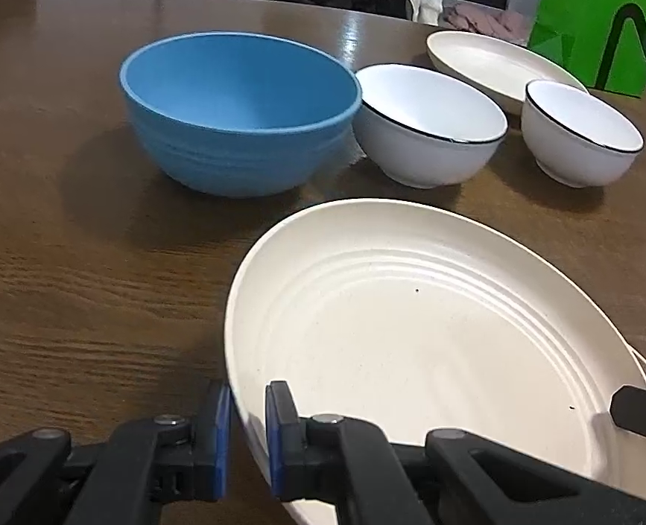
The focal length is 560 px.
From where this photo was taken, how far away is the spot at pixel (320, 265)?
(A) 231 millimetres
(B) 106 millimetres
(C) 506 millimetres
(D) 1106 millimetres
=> A
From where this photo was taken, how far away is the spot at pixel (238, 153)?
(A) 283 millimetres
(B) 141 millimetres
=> A
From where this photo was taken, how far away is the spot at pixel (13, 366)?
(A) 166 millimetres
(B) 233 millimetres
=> B
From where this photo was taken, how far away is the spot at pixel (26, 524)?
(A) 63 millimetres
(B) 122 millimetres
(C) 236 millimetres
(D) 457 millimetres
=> A
